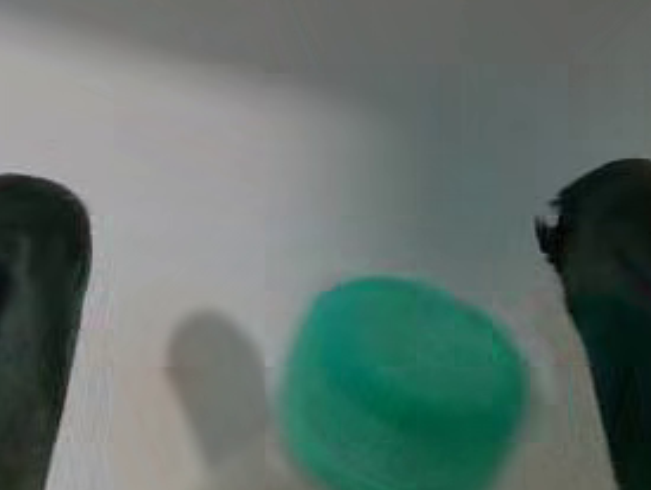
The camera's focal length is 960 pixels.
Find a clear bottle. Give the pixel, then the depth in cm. Clear bottle not found
